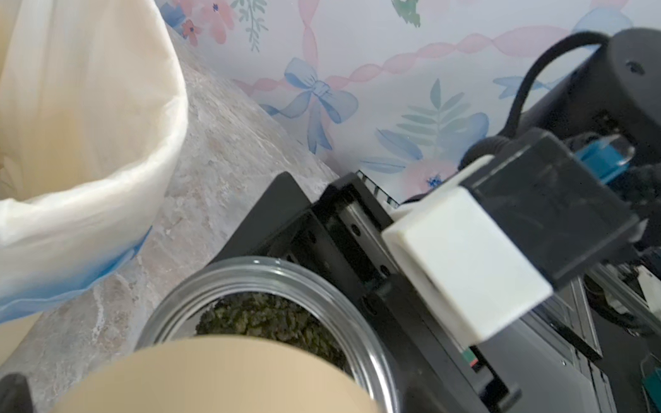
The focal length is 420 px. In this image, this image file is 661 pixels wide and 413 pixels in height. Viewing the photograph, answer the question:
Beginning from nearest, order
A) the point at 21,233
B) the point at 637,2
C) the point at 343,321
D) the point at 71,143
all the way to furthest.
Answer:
the point at 21,233 → the point at 343,321 → the point at 71,143 → the point at 637,2

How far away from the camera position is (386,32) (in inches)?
26.61

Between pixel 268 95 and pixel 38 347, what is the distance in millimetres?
558

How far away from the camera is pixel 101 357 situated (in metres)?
0.373

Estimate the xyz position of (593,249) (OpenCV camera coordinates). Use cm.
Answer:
(5.7, 0.8, 11.8)

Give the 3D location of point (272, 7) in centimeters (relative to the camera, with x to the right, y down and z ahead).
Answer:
(-9.7, -31.5, 68.5)

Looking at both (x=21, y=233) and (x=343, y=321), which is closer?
(x=21, y=233)

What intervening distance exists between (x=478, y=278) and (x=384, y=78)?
64.0 centimetres

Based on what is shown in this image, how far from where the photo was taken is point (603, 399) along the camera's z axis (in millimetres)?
934

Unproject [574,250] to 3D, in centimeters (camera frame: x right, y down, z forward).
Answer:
(5.3, 0.8, 11.8)

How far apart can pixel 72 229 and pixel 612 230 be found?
5.84 inches

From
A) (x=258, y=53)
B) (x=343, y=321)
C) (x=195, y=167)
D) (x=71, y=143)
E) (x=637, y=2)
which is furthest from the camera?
(x=258, y=53)

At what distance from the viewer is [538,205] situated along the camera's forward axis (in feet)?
0.392

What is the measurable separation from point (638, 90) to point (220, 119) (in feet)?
1.796

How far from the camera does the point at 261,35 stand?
71.6 centimetres

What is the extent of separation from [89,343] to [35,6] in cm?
28.4

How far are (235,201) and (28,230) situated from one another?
0.471 m

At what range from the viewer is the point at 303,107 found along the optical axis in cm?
77.9

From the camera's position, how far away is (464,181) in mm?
122

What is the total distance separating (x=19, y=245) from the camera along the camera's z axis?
4.47 inches

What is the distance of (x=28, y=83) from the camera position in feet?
0.814

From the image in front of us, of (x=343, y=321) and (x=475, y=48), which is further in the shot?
(x=475, y=48)

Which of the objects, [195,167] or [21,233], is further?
[195,167]
